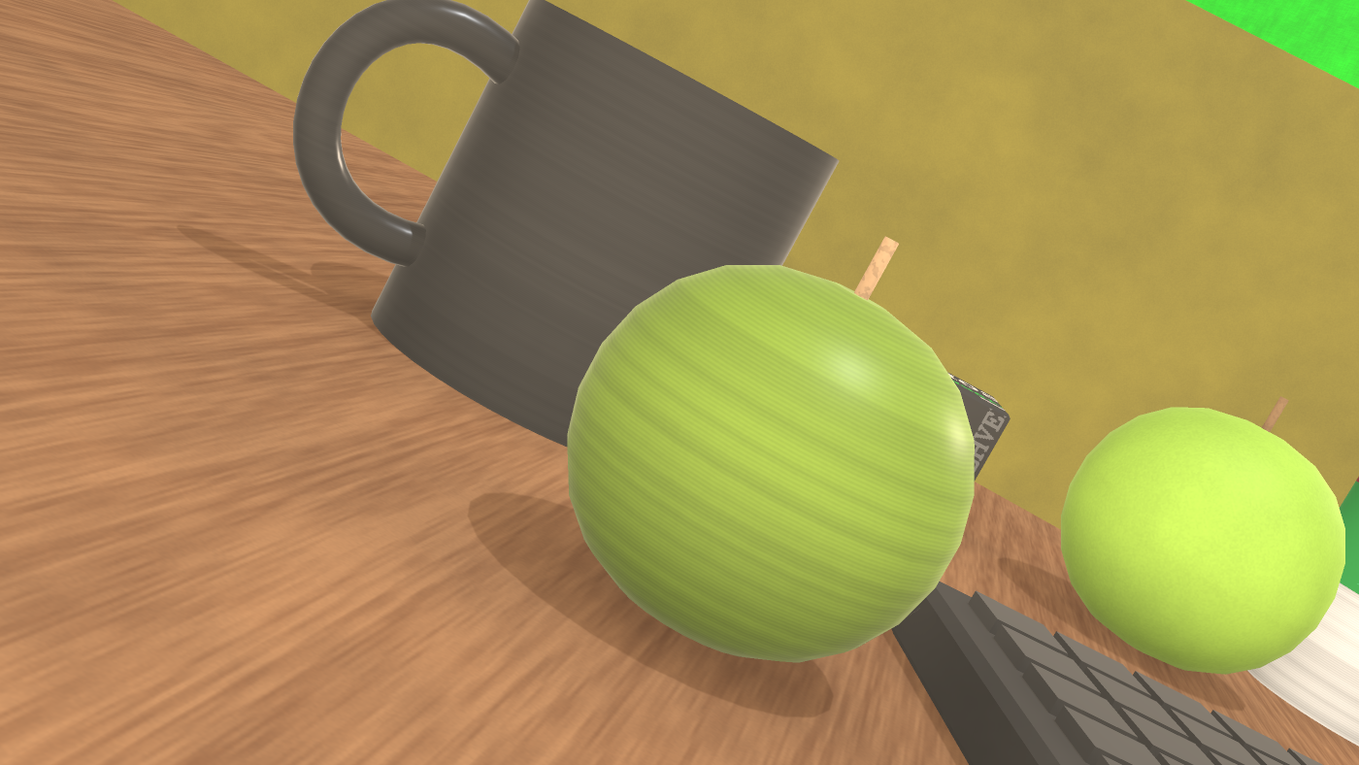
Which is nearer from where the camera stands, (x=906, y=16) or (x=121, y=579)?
(x=121, y=579)

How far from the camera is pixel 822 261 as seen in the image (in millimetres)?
907

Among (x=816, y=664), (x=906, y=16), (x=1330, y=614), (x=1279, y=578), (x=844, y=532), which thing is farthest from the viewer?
(x=906, y=16)

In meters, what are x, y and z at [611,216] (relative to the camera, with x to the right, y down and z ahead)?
(-0.014, -0.034, 0.336)

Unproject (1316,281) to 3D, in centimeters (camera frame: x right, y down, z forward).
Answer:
(33.1, -5.3, 86.3)

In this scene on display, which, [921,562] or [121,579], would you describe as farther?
[921,562]

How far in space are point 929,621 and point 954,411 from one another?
0.077m

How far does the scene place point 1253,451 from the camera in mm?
441

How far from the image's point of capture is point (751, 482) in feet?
0.772

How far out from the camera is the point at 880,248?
26.1cm

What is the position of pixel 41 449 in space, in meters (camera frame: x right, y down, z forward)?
(-0.078, 0.008, 0.203)

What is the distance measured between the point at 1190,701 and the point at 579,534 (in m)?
0.134

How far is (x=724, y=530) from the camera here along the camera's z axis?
237 millimetres

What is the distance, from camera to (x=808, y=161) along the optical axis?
0.349 meters

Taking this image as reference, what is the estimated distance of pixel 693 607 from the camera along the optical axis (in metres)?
0.246

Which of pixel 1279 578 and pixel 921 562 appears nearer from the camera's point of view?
pixel 921 562

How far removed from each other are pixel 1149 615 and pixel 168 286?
270 millimetres

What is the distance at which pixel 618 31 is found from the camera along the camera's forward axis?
917 millimetres

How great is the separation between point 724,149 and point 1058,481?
1.966 feet

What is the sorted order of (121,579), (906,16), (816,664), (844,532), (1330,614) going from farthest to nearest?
(906,16)
(1330,614)
(816,664)
(844,532)
(121,579)

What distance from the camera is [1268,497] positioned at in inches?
17.03

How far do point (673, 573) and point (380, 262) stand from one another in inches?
8.49
